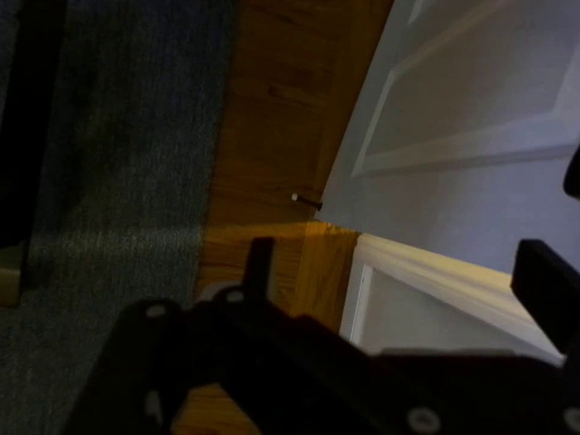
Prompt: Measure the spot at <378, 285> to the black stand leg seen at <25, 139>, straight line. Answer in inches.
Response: 32.5 inches

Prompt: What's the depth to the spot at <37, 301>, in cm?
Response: 105.6 centimeters

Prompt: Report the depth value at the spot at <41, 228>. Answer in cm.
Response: 104.6 centimeters

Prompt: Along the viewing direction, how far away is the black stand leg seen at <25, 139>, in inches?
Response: 38.3 inches

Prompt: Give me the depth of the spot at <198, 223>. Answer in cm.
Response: 111.5 centimeters

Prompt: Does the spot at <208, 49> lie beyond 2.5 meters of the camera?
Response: no

